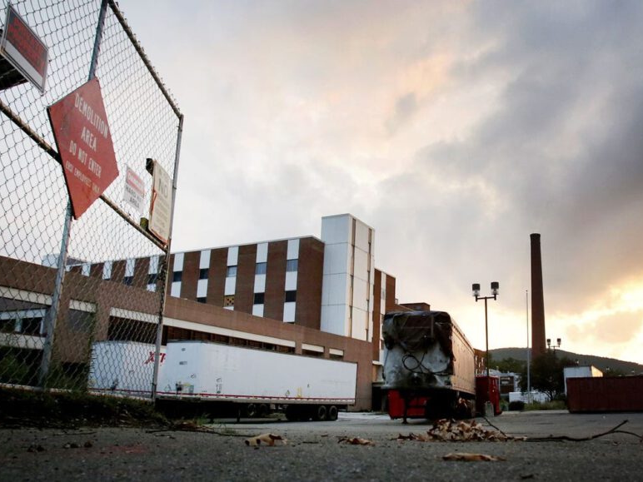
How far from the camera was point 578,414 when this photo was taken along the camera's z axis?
3223 cm

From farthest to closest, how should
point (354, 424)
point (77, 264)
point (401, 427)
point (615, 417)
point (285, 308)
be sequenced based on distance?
point (285, 308) > point (615, 417) > point (354, 424) > point (401, 427) > point (77, 264)

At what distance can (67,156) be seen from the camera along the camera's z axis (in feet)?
18.4

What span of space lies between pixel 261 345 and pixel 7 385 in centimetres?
4003

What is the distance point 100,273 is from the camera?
31.1 feet

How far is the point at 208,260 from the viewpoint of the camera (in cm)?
6161

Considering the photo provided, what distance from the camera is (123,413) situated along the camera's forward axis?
260 inches

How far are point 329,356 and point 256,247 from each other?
1505 cm

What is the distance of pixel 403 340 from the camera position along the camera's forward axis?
1980cm

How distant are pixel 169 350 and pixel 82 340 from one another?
1549 centimetres

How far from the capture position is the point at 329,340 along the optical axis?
2003 inches

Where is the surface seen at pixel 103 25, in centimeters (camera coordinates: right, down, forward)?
(-259, -257, 664)

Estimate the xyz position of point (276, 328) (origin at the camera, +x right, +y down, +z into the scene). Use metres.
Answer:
(-3.78, 7.33, 46.07)

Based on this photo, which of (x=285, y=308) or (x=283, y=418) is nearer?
(x=283, y=418)

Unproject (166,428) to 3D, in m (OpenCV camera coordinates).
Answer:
(-1.75, 2.13, 6.30)

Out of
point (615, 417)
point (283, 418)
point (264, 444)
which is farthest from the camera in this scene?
point (283, 418)

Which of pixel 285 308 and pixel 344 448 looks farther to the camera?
pixel 285 308

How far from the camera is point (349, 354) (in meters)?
53.3

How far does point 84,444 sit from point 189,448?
2.48 ft

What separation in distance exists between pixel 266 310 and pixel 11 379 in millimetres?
51242

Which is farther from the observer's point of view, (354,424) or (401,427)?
(354,424)

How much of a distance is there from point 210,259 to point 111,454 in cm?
5890

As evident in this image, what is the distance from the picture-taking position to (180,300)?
123 ft
